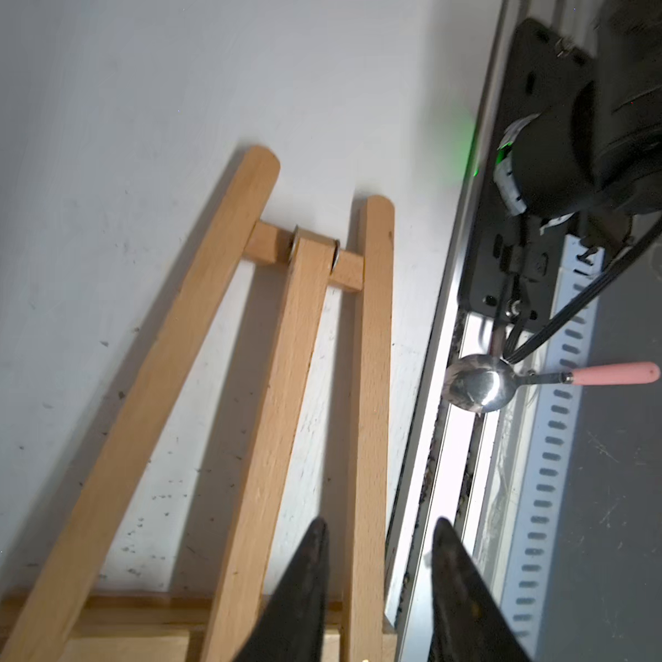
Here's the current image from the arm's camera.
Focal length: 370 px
Along the direction of approach, how far does the spoon near (479,384) lie ahead of the tips? Roughly is fine.
Answer: 14 cm
how much do we shift the wrist sideways to center the fingers on the spoon near (479,384)
Roughly is fine.
Answer: 7 cm right
